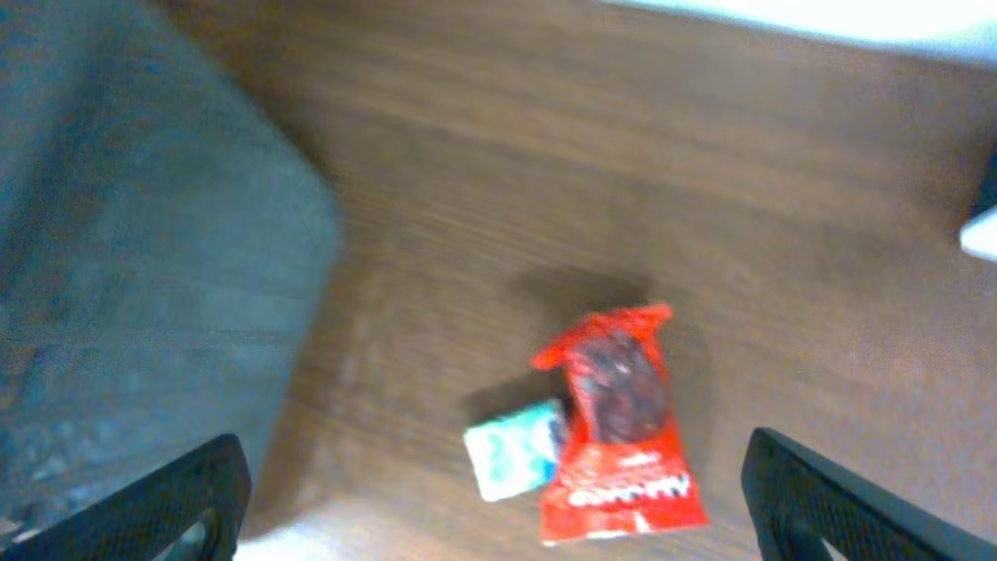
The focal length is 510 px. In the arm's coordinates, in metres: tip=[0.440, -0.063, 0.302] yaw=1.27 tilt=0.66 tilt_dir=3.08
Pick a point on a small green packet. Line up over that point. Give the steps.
Small green packet: pixel (514, 444)
Going straight down, the gripper lands at: (567, 396)
Offset right in the picture ~ -0.038 m
Offset up in the picture ~ -0.034 m
Picture right, in the arm's axes = (cos(yaw), sin(yaw)) = (cos(1.27), sin(1.27)) = (0.296, 0.955)
Picture up, in the arm's axes = (-sin(yaw), cos(yaw)) = (-0.955, 0.296)
Move = offset right * picture right + offset up * picture up = -0.038 * (0.296, 0.955) + (-0.034) * (-0.955, 0.296) = (0.021, -0.046) m
New position = tip + move = (0.440, -0.063) + (0.021, -0.046) = (0.461, -0.109) m
Distance to move = sqrt(0.021**2 + (-0.046)**2) = 0.051 m
Already lined up (within 0.02 m)? 0.051 >= 0.02, so no
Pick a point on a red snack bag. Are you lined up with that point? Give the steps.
Red snack bag: pixel (620, 491)
Going straight down, the gripper lands at: (567, 396)
Offset right in the picture ~ 0.036 m
Offset up in the picture ~ -0.060 m
Picture right, in the arm's axes = (cos(yaw), sin(yaw)) = (cos(1.27), sin(1.27)) = (0.296, 0.955)
Picture up, in the arm's axes = (-sin(yaw), cos(yaw)) = (-0.955, 0.296)
Move = offset right * picture right + offset up * picture up = 0.036 * (0.296, 0.955) + (-0.060) * (-0.955, 0.296) = (0.068, 0.017) m
New position = tip + move = (0.440, -0.063) + (0.068, 0.017) = (0.508, -0.046) m
Distance to move = sqrt(0.068**2 + 0.017**2) = 0.070 m
Lined up (within 0.02 m)? 0.070 >= 0.02, so no
